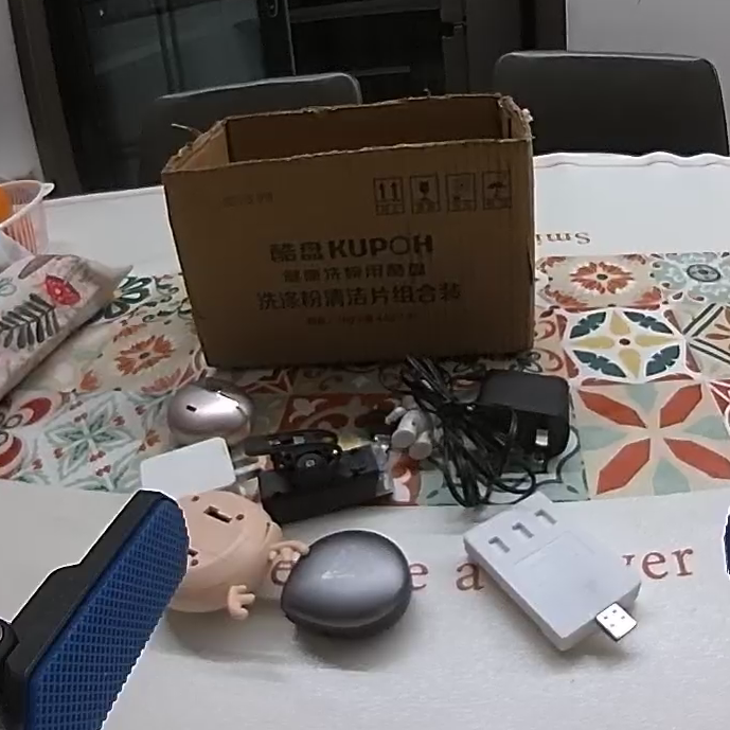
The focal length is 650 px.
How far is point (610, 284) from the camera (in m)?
0.522
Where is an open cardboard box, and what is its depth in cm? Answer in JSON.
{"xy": [355, 241], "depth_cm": 39.0}
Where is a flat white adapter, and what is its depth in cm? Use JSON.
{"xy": [556, 580], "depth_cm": 26.4}
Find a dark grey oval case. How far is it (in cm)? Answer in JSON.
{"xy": [346, 582], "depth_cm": 25.9}
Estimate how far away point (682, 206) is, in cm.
66.1
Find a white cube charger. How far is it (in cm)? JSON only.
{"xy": [191, 465], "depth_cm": 33.1}
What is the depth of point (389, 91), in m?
2.849
